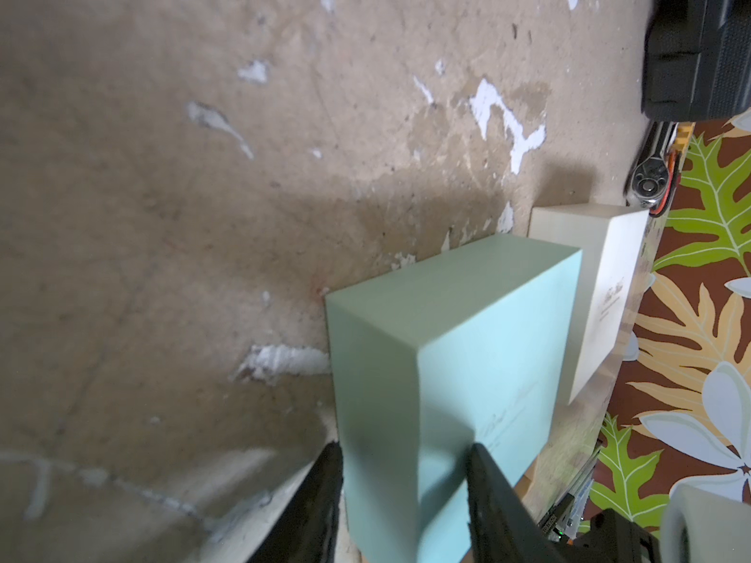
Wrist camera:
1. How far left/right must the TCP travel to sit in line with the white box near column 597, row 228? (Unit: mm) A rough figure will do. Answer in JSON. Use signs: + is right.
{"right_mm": 85}
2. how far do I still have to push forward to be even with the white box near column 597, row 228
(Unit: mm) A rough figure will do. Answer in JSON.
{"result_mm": 76}
